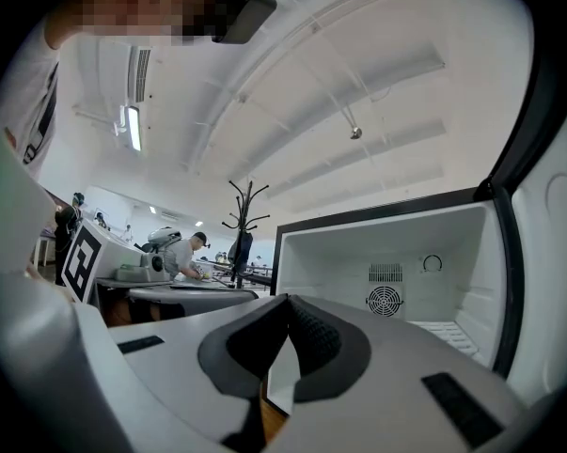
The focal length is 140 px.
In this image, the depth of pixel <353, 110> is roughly 2.074 meters.
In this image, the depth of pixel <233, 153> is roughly 3.829 meters.
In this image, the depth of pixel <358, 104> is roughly 1.922 meters.
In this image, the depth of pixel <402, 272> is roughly 0.313 meters.
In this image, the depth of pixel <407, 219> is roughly 0.186 meters.
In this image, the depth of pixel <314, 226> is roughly 0.318 meters.
